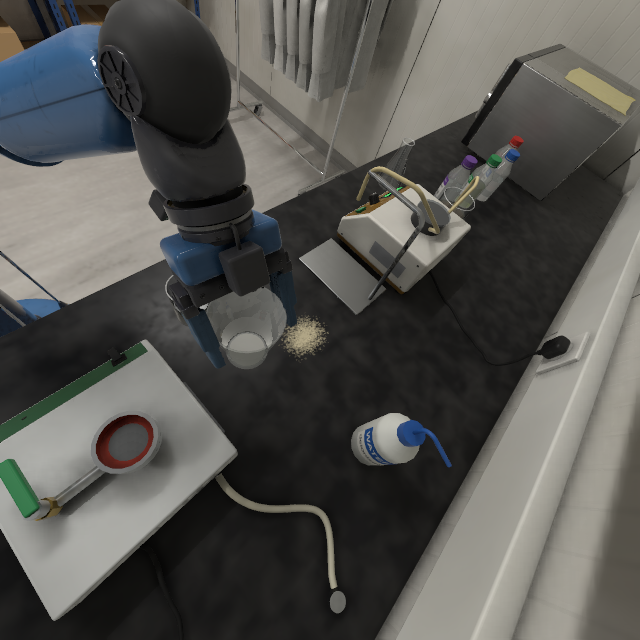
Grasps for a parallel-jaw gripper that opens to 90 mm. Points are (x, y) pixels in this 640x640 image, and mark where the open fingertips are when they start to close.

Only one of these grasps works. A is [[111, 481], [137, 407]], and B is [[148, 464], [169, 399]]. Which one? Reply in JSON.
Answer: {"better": "A", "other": "finger_hits_object"}

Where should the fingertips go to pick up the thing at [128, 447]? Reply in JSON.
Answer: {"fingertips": [[116, 480], [154, 410]]}

